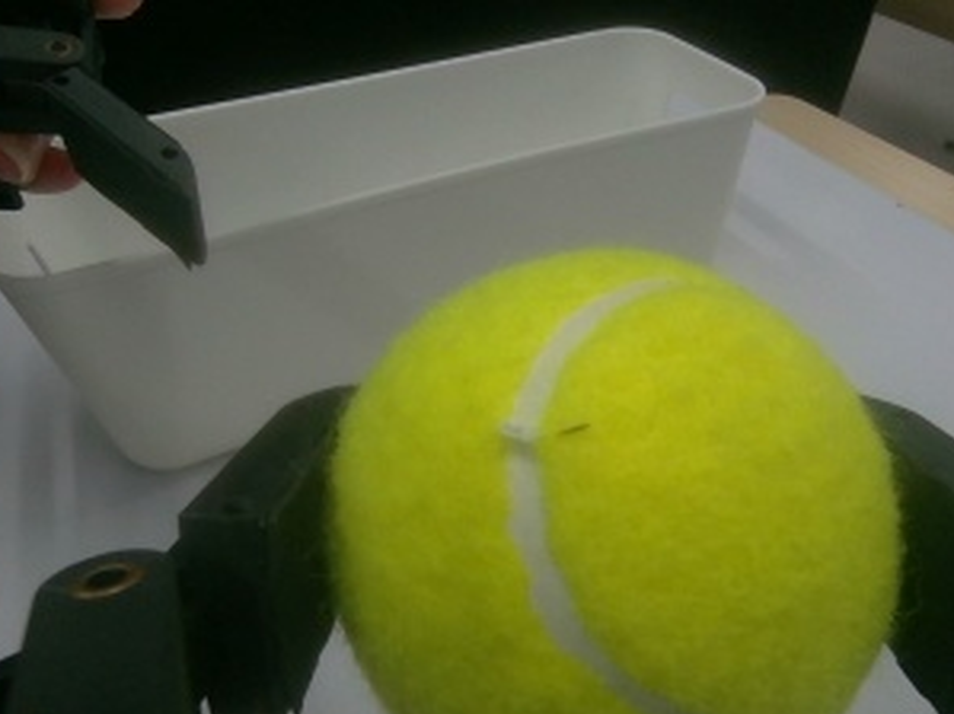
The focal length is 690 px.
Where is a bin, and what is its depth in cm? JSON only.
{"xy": [330, 240], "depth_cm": 21.8}
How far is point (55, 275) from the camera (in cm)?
18.6
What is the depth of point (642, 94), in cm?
33.7
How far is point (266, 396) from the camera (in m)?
0.246
